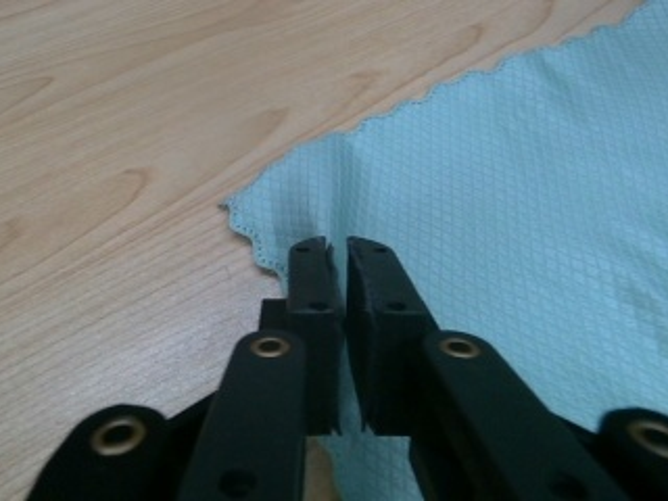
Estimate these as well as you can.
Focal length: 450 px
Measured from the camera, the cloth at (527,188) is 0.141 metres away.
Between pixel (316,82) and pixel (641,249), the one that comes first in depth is pixel (641,249).
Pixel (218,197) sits 0.138 metres from the camera.
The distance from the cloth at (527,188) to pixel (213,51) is 0.122 metres.
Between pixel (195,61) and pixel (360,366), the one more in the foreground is pixel (360,366).
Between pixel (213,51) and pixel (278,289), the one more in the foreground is pixel (278,289).
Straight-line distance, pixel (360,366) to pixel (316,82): 0.114 metres.
